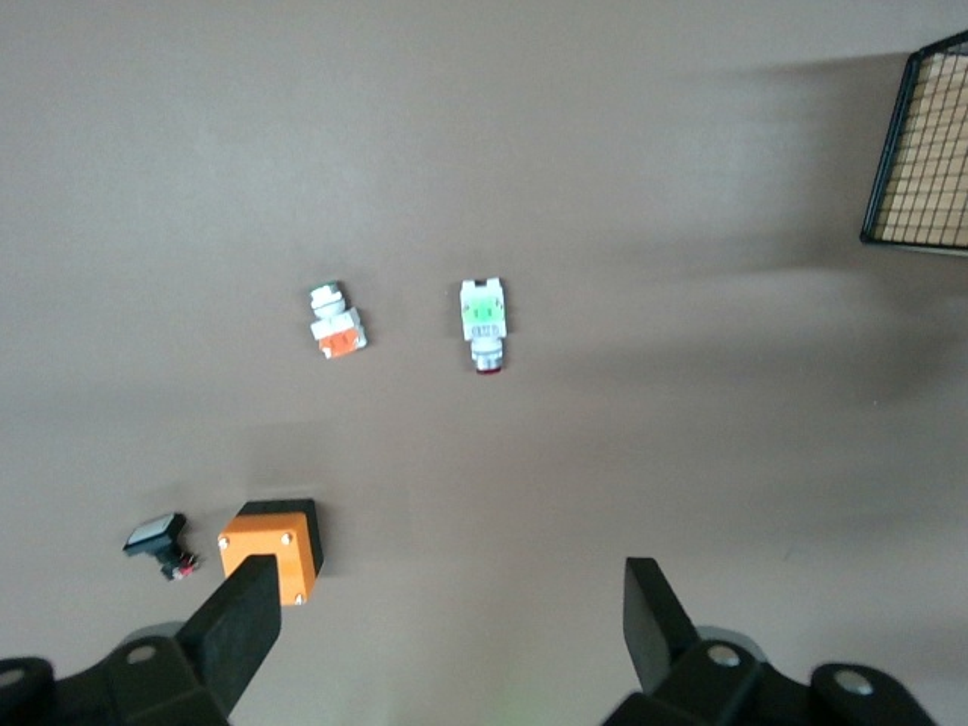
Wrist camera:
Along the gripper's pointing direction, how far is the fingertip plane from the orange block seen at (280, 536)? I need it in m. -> 0.354 meters
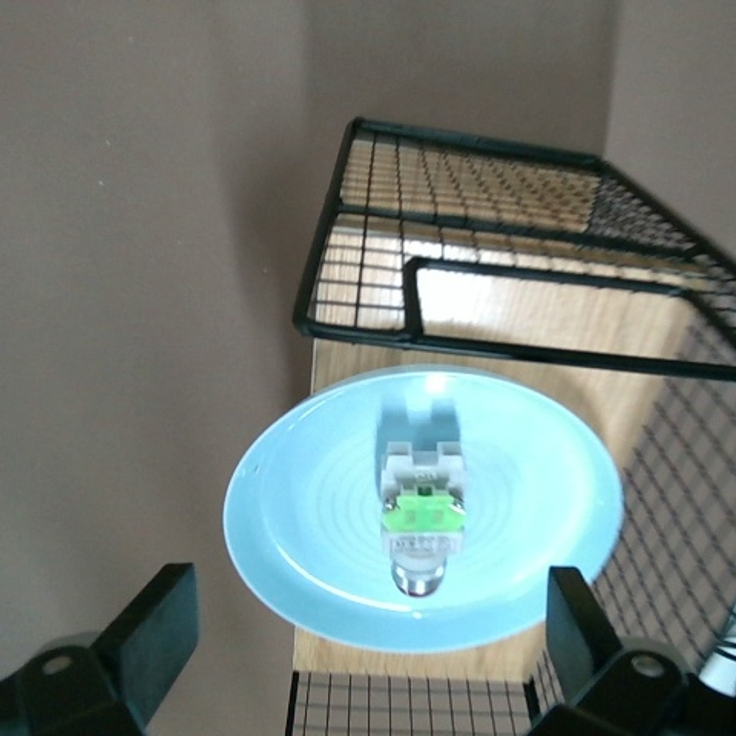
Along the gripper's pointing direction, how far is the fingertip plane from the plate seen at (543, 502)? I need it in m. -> 0.126 meters
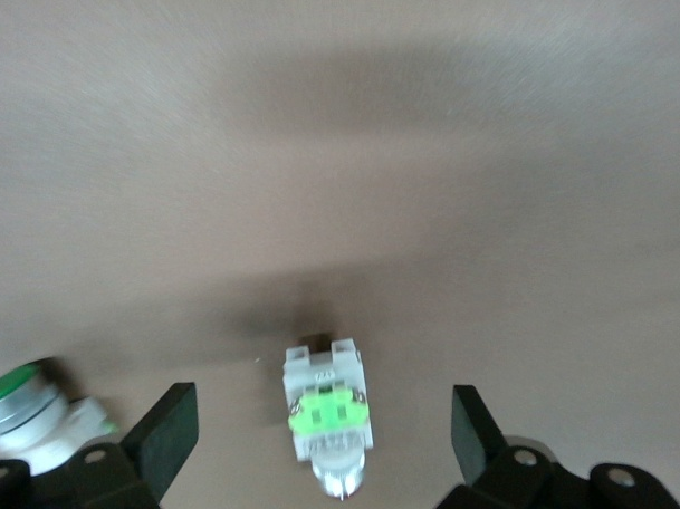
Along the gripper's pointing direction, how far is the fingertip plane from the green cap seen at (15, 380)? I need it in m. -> 0.023 meters
